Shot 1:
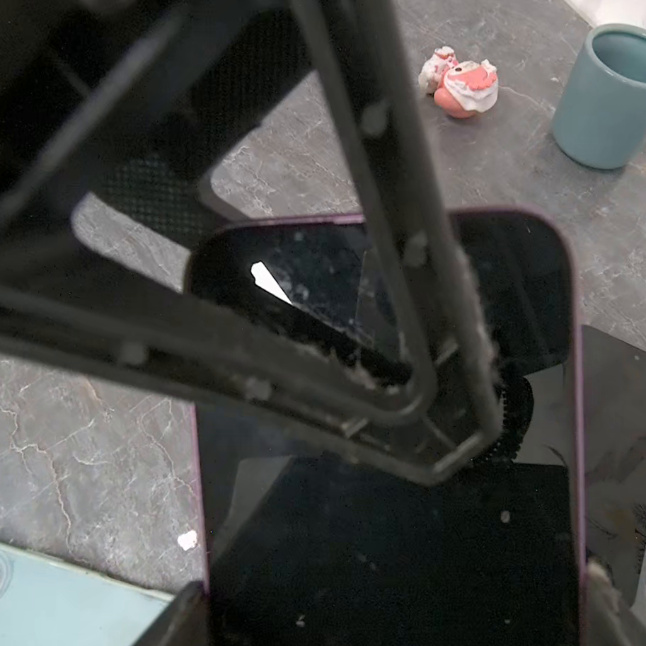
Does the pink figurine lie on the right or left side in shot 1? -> right
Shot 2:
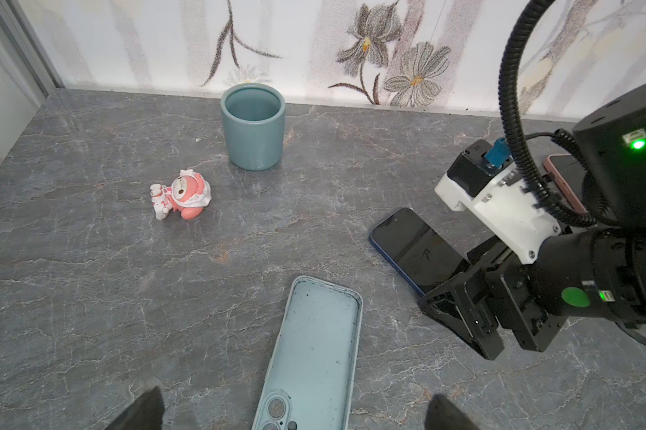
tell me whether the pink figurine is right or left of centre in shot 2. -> left
